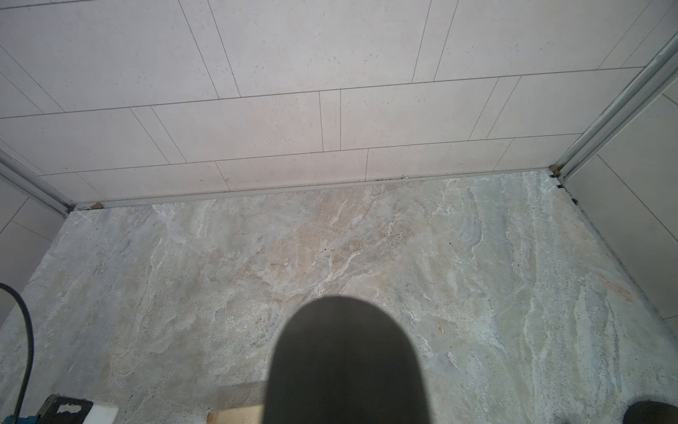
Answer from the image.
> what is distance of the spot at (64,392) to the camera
Its depth is about 14.5 inches.
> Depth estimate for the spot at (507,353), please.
The spot at (507,353) sits about 14.5 inches away.
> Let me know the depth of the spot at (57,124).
Its depth is about 17.0 inches.
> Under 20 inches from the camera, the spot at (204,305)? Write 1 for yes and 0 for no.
1
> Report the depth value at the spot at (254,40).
13.7 inches.
